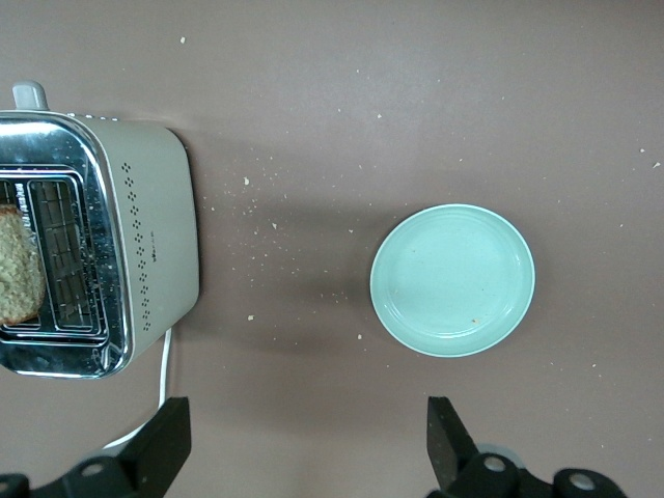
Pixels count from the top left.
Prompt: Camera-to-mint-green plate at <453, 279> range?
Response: About 509 mm

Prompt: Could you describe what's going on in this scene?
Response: A toaster with a slice of bread in it sits at the left of a grayish-brown surface, with a round, pale green plate to its right. Small crumbs are scattered over the surface, and two dark gripper fingers reach in from the bottom edge.

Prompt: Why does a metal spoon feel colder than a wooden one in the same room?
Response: Metal conducts heat away from your hand faster than wood does, so it feels colder even at the same temperature.

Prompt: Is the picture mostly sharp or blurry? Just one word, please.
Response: Sharp

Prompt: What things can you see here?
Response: I can see a toaster, a slice of bread, a plate, a white cord, some crumbs and two dark gripper fingers.

